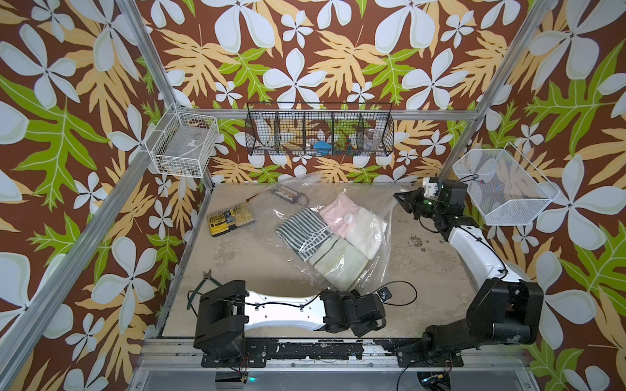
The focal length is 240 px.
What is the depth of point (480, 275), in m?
0.49
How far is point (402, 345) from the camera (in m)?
0.77
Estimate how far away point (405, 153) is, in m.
1.12
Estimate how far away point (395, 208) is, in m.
0.82
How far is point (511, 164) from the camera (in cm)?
79.8
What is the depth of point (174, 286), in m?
0.94
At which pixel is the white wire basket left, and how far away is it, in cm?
(179, 141), 89.0 cm
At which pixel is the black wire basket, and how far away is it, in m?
(281, 129), 0.994 m
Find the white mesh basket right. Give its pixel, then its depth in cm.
(506, 190), 82.8 cm
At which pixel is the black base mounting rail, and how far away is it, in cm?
(296, 353), 76.5 cm
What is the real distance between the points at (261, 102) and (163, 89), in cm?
34.4
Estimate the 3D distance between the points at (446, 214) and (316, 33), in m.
0.68
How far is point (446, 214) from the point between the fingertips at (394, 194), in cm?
20.5
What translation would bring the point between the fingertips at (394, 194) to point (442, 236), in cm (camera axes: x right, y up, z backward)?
6.5, -12.3, 19.6
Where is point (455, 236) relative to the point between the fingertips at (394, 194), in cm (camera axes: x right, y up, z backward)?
6.8, -11.9, 24.6
